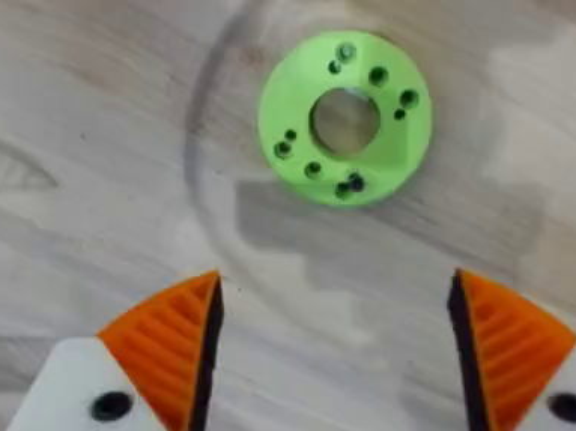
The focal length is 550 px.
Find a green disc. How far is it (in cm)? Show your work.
Location: (348, 60)
Edges: (345, 32), (345, 204)
Size in pixels = 204 - 32 = 172 px
Physical size ≈ 8.6 cm
Depth = focal length × physical size / size in pixels = 550 × 8.6 / 172 = 27.5 cm
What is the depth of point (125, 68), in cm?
29.1
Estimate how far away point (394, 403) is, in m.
0.374
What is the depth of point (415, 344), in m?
0.355
